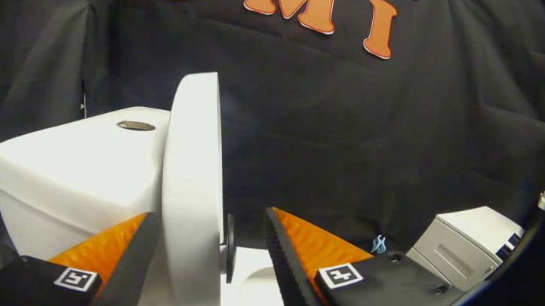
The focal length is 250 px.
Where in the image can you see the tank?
(75,175)

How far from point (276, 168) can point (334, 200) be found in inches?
14.99

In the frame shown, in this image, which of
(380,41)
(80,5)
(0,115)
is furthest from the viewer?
(380,41)

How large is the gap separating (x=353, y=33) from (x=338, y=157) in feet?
2.093

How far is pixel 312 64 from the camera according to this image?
943mm

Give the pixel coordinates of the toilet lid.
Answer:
[192,198]

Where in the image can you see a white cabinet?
[465, 247]

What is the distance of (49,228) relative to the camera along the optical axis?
4.95 inches

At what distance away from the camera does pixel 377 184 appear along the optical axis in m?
1.232

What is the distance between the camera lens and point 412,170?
1.256 meters

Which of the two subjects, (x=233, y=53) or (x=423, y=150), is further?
(x=423, y=150)

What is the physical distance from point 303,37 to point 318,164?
2.066 feet

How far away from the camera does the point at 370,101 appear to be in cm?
105.7

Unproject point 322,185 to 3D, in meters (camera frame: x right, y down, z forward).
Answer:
(0.244, 0.182, 1.165)

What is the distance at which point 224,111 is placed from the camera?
956 millimetres

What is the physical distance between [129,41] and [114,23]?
13.7 centimetres

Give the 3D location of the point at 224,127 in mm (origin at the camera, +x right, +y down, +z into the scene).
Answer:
(-193, -117, 982)

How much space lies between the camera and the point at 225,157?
103.3 centimetres

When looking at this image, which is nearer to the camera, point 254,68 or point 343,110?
point 254,68

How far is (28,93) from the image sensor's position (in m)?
0.543
